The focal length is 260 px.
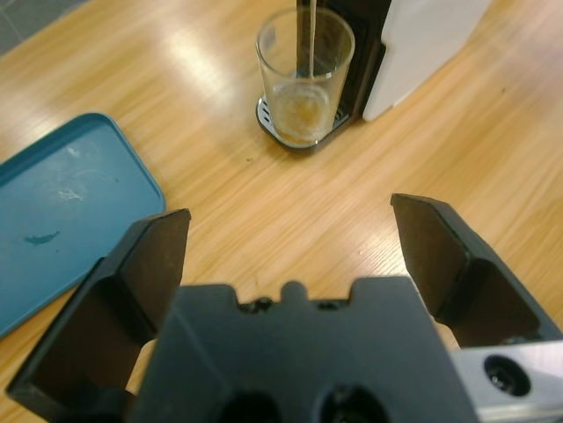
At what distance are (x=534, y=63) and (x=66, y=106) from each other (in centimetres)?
58.8

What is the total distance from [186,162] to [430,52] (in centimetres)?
27.3

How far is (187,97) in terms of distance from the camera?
1.020 ft

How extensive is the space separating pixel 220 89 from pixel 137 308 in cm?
30.4

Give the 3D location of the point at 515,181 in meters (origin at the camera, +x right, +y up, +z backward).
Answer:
(0.244, 0.050, -0.277)

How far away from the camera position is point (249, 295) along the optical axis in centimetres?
24.8

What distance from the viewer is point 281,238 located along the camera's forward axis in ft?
0.86

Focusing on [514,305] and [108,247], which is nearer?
[514,305]

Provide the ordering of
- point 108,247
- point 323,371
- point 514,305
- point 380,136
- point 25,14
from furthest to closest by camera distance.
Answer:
point 25,14 → point 380,136 → point 108,247 → point 514,305 → point 323,371

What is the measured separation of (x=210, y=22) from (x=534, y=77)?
0.42m

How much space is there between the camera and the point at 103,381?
6.8 cm

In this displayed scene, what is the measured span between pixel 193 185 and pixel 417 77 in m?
0.27

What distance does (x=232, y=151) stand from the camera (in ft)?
0.95

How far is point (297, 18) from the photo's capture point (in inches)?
8.26

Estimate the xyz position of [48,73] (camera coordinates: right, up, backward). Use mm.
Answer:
(-306, 198, -324)

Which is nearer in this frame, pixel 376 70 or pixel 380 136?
pixel 376 70

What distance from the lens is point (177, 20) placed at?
0.35 m

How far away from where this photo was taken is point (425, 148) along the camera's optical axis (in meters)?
0.29

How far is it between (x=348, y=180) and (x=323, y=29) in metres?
0.13

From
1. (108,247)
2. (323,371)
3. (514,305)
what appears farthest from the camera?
(108,247)

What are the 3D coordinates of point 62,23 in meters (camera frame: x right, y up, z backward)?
(-0.317, 0.288, -0.349)

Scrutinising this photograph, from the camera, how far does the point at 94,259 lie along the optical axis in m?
0.26

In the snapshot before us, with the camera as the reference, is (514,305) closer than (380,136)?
Yes
